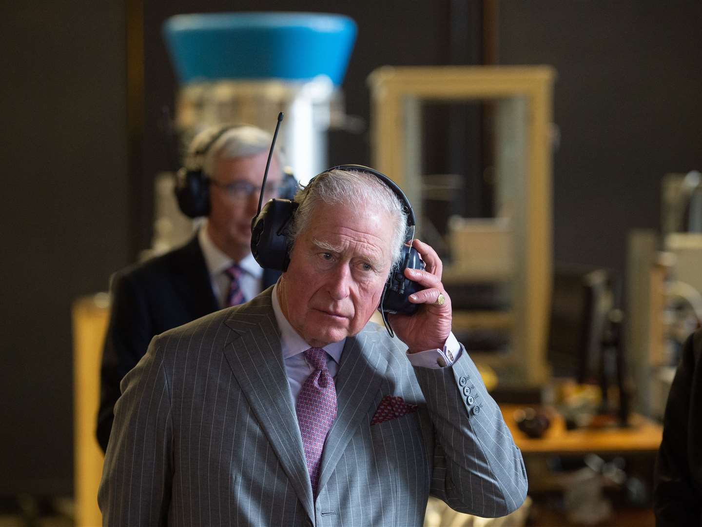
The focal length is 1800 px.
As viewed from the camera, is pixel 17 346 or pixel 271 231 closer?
pixel 271 231

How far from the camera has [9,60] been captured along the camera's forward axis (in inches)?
423

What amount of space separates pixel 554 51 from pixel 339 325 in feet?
27.8

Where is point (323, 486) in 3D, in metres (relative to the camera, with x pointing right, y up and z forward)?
(-0.04, -0.35, 2.81)

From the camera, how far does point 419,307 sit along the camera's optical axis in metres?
2.97

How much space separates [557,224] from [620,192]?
0.44 metres

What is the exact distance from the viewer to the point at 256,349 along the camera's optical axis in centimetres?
294

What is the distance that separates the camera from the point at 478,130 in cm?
1106

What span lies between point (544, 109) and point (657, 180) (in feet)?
7.14

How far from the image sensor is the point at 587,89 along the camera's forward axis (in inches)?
437

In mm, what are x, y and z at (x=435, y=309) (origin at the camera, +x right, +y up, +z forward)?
(136, -74, 2920)

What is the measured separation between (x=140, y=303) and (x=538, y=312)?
17.9ft

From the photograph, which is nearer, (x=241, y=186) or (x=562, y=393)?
(x=241, y=186)

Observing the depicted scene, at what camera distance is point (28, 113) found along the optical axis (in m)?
10.8

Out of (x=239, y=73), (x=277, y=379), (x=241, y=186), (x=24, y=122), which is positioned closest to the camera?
(x=277, y=379)

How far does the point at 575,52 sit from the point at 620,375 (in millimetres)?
4016

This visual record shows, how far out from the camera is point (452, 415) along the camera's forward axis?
2.90 meters

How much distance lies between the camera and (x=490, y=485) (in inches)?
115

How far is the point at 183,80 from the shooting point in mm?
9265

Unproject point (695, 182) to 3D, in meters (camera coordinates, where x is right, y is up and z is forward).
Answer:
(1.99, 0.47, 10.41)

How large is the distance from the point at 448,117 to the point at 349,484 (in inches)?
324

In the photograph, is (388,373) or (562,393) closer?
(388,373)

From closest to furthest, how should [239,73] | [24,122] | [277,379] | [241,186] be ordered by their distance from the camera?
[277,379] < [241,186] < [239,73] < [24,122]
